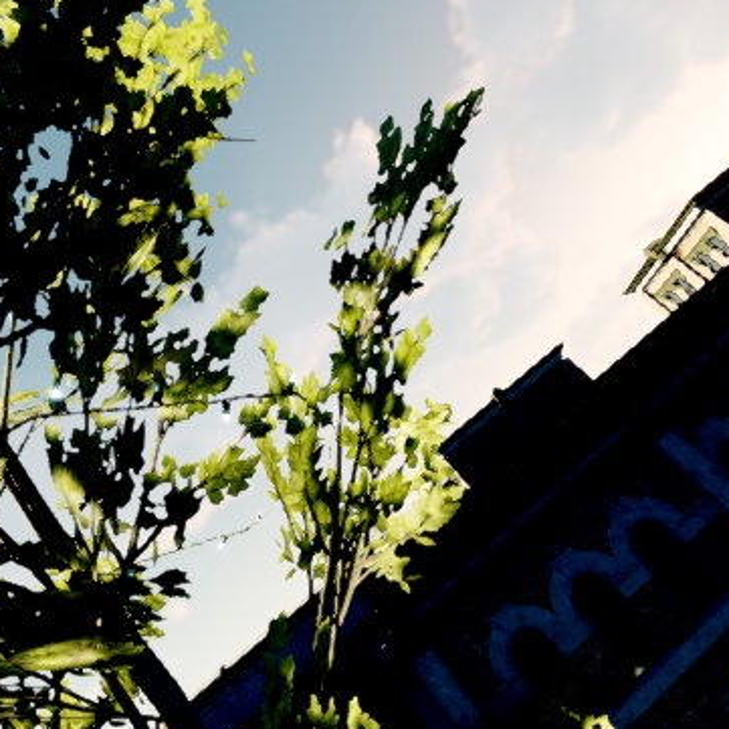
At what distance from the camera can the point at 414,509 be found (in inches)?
237

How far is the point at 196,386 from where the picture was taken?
4422 millimetres

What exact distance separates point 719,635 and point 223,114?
7.72 metres

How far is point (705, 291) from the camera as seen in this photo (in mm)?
8952

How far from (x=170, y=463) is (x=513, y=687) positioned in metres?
5.53

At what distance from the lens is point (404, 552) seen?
799 cm

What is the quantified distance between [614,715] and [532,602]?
130 cm

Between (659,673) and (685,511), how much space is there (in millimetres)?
1825

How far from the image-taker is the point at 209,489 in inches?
157

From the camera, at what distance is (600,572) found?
8226 mm

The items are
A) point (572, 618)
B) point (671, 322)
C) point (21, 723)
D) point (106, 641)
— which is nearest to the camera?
point (106, 641)

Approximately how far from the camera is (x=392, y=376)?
5095 mm

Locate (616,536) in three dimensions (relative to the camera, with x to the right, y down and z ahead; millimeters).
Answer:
(2962, 2004, 8356)

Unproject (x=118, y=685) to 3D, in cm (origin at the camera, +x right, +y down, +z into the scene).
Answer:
(-144, 184, 379)

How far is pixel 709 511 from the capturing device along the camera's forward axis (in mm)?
8419

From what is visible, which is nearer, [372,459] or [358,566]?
[358,566]

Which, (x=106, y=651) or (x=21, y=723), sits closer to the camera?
(x=106, y=651)

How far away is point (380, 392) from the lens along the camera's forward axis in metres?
4.99

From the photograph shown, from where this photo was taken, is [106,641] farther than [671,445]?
No

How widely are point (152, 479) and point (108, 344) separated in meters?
1.02

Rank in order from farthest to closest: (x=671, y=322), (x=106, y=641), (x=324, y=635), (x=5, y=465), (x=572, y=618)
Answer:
(x=671, y=322), (x=572, y=618), (x=5, y=465), (x=324, y=635), (x=106, y=641)

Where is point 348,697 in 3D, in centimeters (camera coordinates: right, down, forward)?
(-25, 402, 835)

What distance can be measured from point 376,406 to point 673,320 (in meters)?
5.56
